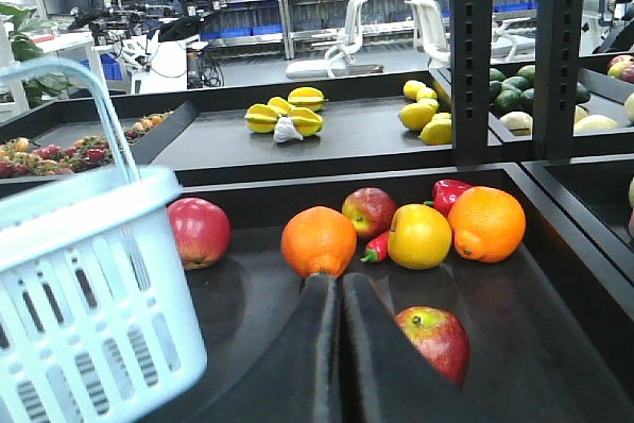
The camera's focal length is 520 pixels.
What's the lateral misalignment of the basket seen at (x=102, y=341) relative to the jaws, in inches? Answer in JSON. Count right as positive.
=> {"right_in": -5.9}
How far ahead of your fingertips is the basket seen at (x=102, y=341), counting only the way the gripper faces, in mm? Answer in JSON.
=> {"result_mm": 179}
